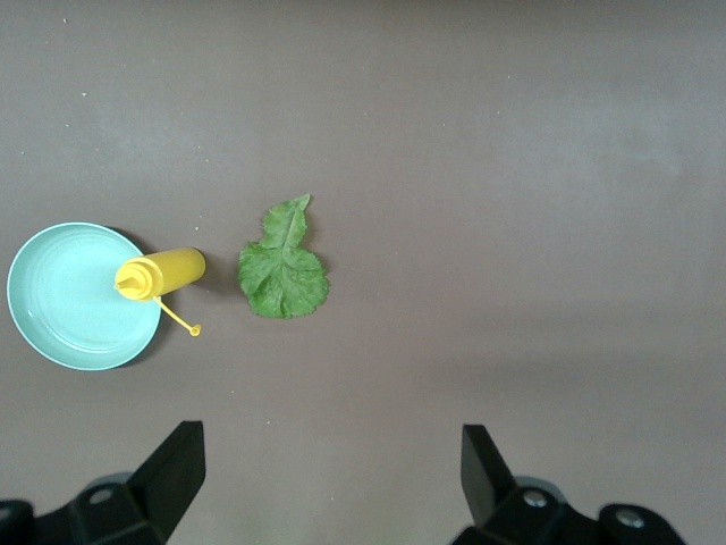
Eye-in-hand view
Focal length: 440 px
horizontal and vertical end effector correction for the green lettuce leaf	Left by 0.094 m, then up by 0.018 m
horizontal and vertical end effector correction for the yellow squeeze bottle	Left by 0.201 m, then up by 0.027 m
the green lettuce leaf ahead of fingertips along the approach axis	0.429 m
